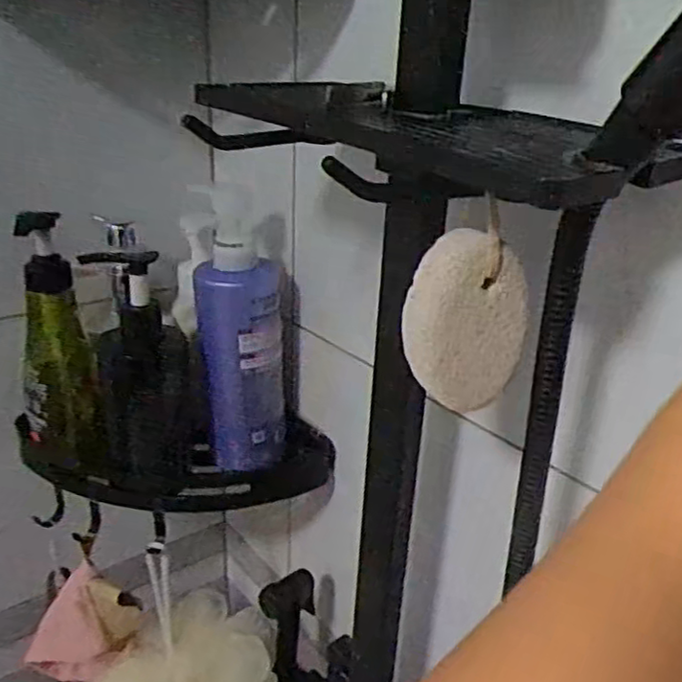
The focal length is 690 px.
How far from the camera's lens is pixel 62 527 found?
21.45 inches

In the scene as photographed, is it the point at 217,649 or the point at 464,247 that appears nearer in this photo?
the point at 464,247

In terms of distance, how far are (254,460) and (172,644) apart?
0.166 m

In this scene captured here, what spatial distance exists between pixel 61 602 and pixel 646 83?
546 millimetres

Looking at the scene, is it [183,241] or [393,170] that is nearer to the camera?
[393,170]

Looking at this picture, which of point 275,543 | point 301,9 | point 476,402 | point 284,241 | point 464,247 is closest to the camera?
point 464,247

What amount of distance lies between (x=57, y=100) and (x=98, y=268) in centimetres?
15.4

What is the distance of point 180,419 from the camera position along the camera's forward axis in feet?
2.005

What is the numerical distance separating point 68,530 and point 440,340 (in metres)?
0.384

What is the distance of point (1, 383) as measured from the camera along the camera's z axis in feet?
1.735

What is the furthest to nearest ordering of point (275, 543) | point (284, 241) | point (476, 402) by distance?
point (275, 543), point (284, 241), point (476, 402)

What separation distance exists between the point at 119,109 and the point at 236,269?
0.471 feet

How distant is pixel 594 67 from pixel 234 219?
29.4 cm

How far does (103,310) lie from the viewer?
23.14 inches

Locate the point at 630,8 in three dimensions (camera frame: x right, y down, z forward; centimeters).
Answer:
(13.6, -15.6, 32.3)

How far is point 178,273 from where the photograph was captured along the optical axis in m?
0.606

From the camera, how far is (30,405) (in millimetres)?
547

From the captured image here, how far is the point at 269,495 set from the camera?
61.3 centimetres

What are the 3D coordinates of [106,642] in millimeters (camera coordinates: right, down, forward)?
(-196, 252, 577)

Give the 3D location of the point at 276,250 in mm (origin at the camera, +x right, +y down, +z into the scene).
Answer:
(-54, -75, 574)

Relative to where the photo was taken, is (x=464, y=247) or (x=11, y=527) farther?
(x=11, y=527)

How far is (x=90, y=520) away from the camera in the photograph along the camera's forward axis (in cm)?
55.3

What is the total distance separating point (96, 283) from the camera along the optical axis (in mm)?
537
